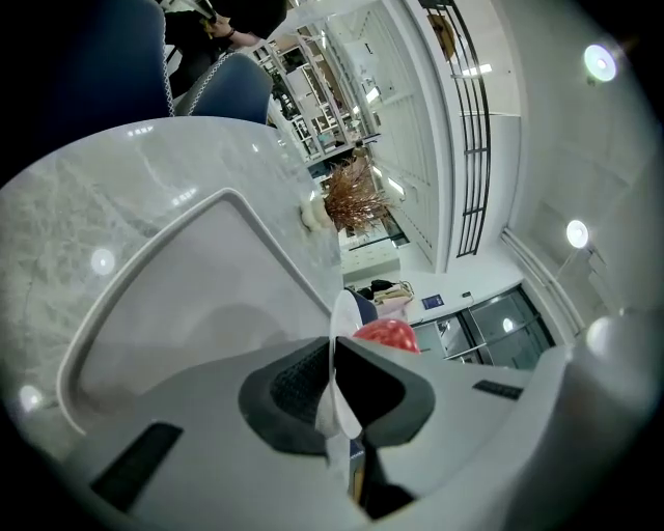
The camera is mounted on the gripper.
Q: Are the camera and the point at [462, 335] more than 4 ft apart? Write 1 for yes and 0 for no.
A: 1
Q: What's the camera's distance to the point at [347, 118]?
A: 6.2 ft
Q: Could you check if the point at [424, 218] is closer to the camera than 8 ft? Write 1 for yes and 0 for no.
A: 0
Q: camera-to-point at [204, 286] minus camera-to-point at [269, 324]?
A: -0.2 ft
